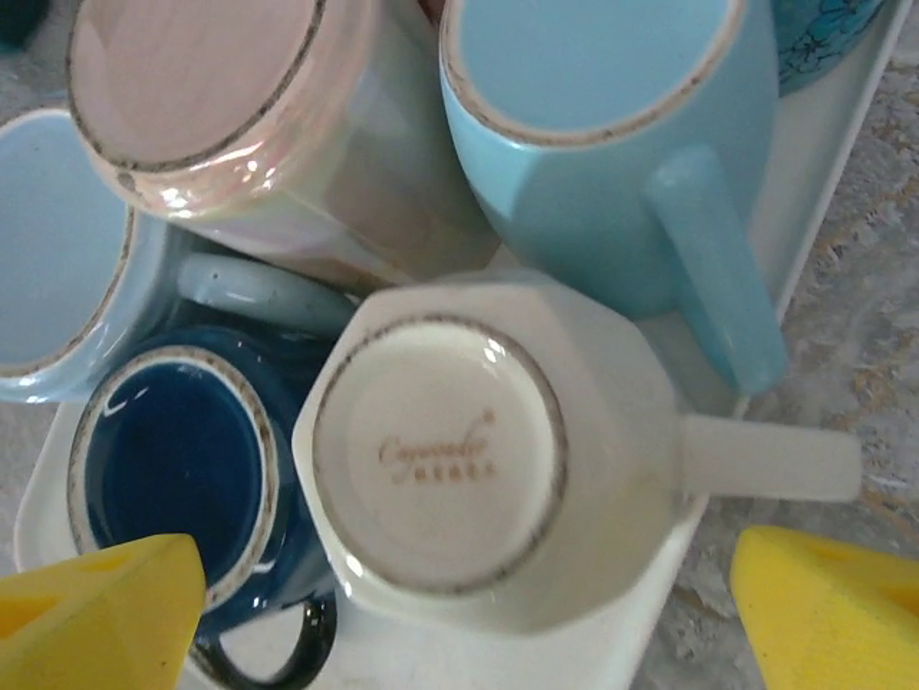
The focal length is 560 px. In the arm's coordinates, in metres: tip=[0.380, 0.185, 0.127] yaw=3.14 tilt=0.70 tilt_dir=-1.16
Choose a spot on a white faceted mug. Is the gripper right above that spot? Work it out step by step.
White faceted mug: at (440, 453)
Going straight down, the gripper lands at: (467, 558)
Error right in the picture ≈ -0.004 m
Error up in the picture ≈ 0.017 m
Picture right, in the arm's axes = (cos(yaw), sin(yaw)) = (cos(3.14), sin(3.14)) = (-1.000, 0.002)
Picture up, in the arm's axes = (-sin(yaw), cos(yaw)) = (-0.002, -1.000)
Move = error right × picture right + error up × picture up = -0.004 × (-1.000, 0.002) + 0.017 × (-0.002, -1.000) = (0.004, -0.017) m
Goal = tip + move = (0.380, 0.185) + (0.004, -0.017) = (0.384, 0.168) m
Length of the move = √(0.004² + (-0.017)²) = 0.017 m
Lined up (within 0.02 m)? 0.017 < 0.02, so yes
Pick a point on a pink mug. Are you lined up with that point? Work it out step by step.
Pink mug: at (216, 99)
Going straight down, the gripper lands at: (467, 558)
Error right in the picture ≈ -0.049 m
Error up in the picture ≈ 0.089 m
Picture right, in the arm's axes = (cos(yaw), sin(yaw)) = (cos(3.14), sin(3.14)) = (-1.000, 0.002)
Picture up, in the arm's axes = (-sin(yaw), cos(yaw)) = (-0.002, -1.000)
Move = error right × picture right + error up × picture up = -0.049 × (-1.000, 0.002) + 0.089 × (-0.002, -1.000) = (0.049, -0.089) m
Goal = tip + move = (0.380, 0.185) + (0.049, -0.089) = (0.429, 0.096) m
Length of the move = √(0.049² + (-0.089)²) = 0.102 m
Lined up (within 0.02 m)? 0.102 ≥ 0.02, so no
